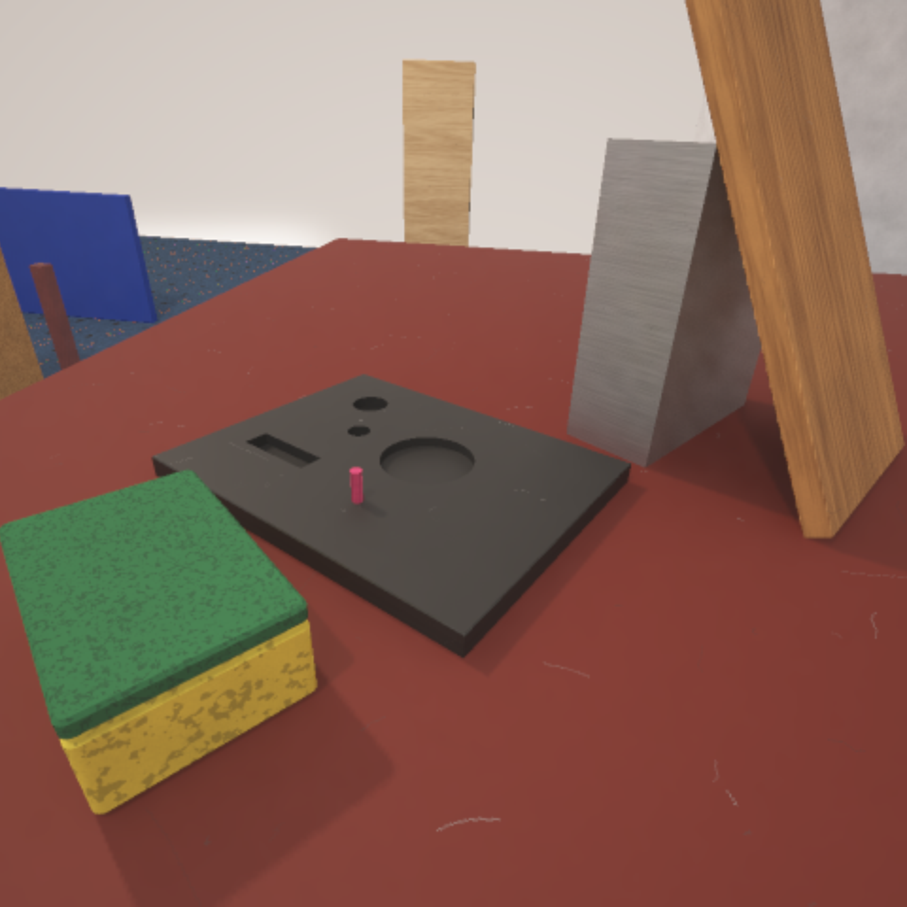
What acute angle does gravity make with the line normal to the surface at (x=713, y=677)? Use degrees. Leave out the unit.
0

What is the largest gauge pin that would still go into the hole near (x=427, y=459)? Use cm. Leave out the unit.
4.3

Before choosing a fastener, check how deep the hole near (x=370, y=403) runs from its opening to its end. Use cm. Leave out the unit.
0.6

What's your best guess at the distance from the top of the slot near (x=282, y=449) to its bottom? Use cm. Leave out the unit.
0.6

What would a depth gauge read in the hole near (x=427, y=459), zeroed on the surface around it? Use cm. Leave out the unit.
0.5

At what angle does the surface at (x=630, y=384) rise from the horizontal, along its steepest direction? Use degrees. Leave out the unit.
90

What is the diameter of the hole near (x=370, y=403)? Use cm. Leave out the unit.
1.9

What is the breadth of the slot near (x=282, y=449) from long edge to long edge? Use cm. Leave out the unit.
1.1

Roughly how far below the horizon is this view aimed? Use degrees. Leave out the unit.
29

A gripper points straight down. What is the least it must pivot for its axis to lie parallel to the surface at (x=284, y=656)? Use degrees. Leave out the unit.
0

